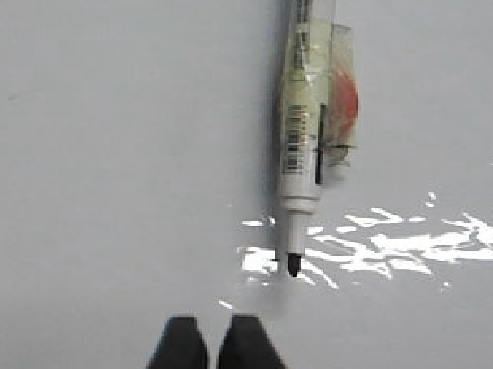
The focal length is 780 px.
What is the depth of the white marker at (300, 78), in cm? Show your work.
Physical size ≈ 1.7 cm
Opposite edges: (282, 77), (331, 82)
Apparent size = sqrt((331 - 282)^2 + (82 - 77)^2) = 49 px
Depth = focal length * physical size / apparent size = 780 * 1.7 / 49 = 27.1 cm
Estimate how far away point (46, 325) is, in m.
0.28
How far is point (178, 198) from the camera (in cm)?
28.6
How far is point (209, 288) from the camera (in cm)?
28.0
